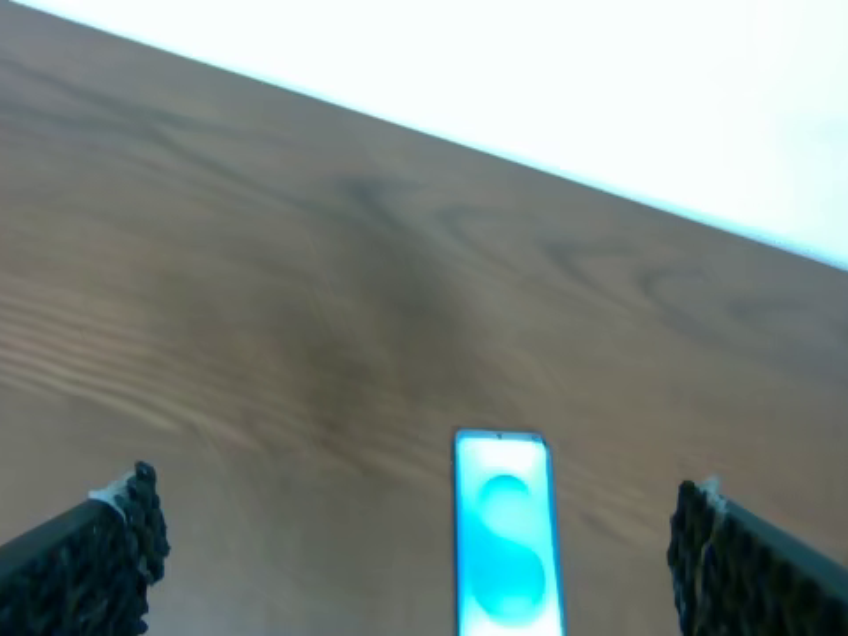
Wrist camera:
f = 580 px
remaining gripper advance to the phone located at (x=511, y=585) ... 20 cm
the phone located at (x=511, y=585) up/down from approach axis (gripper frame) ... down 27 cm
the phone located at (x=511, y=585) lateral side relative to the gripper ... right
